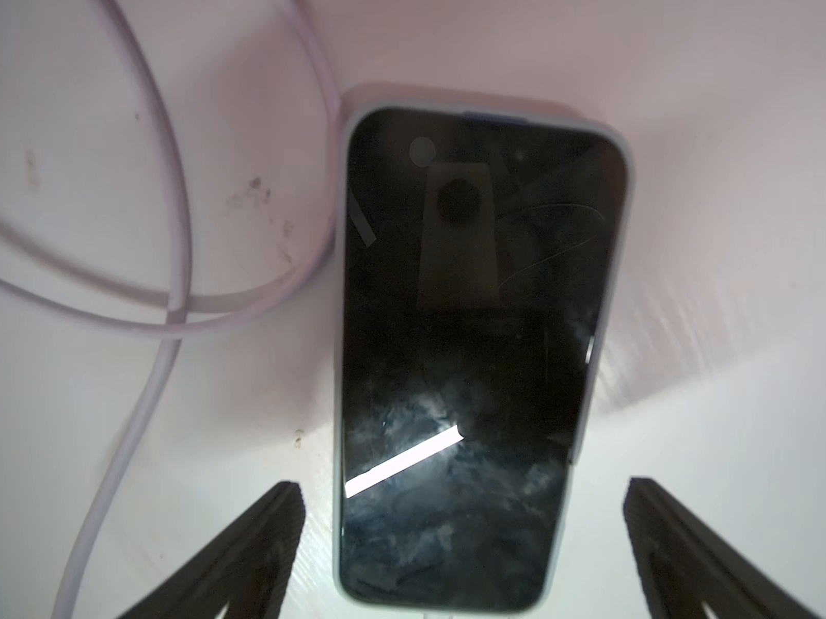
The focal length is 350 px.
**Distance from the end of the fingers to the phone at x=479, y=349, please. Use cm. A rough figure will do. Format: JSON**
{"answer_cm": 4}

